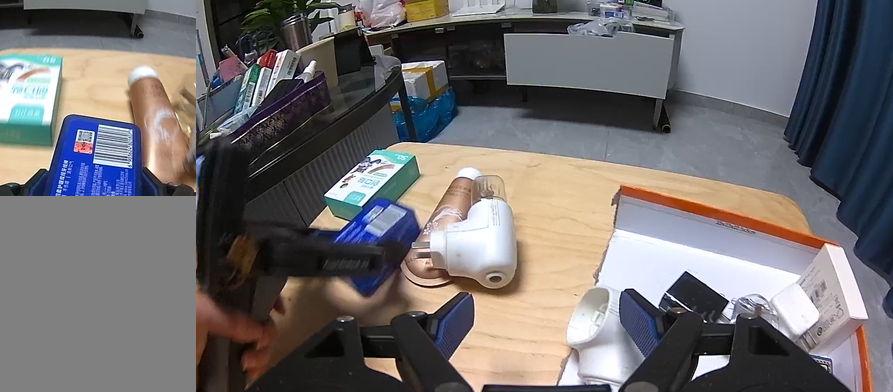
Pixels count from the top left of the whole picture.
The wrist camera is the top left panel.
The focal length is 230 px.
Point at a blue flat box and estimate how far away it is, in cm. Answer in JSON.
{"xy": [95, 176], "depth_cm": 12.7}
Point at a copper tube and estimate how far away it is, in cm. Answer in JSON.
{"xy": [153, 123], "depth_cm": 18.7}
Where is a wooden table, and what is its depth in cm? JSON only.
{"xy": [95, 71], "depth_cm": 27.3}
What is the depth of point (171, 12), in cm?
152.5
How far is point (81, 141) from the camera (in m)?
0.14
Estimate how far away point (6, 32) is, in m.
1.17
